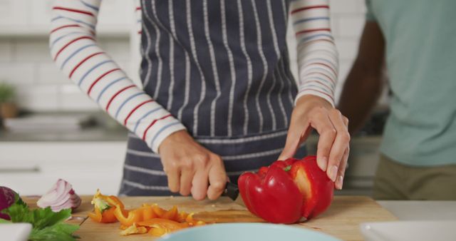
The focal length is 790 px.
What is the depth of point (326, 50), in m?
1.00
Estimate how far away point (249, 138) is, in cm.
98.9
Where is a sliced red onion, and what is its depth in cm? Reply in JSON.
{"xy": [60, 197], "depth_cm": 86.0}
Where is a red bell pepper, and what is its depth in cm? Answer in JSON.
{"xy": [287, 190], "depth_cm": 84.2}
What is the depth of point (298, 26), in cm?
103.6
